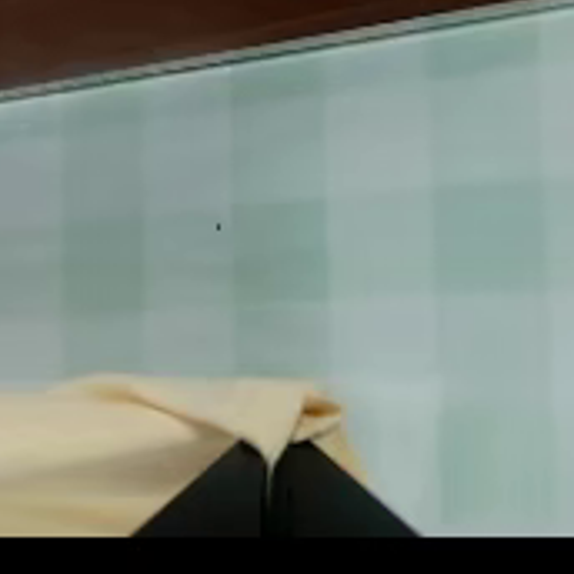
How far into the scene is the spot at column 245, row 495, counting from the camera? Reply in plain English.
The spot at column 245, row 495 appears at a camera distance of 14.7 cm.
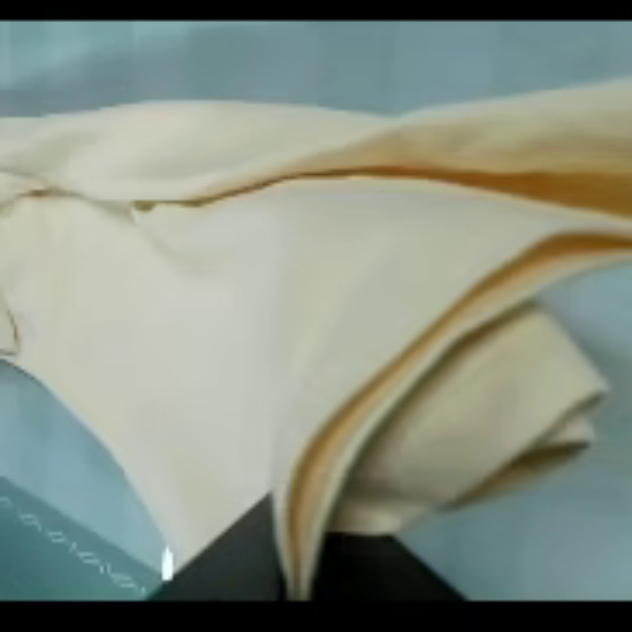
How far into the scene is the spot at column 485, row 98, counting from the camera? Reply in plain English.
The spot at column 485, row 98 appears at a camera distance of 26.3 cm.
